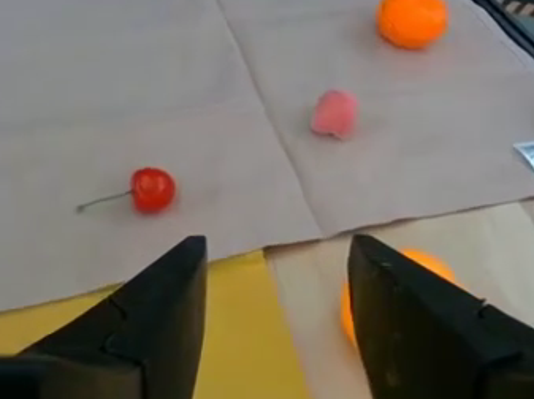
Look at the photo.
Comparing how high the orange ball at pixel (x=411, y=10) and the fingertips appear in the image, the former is higher.
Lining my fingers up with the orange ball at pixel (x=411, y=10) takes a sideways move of 12.5 centimetres to the right.
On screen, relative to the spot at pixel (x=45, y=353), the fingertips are higher.
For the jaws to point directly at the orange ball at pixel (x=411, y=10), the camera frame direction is up.
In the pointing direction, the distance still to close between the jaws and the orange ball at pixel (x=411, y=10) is 30.9 centimetres.
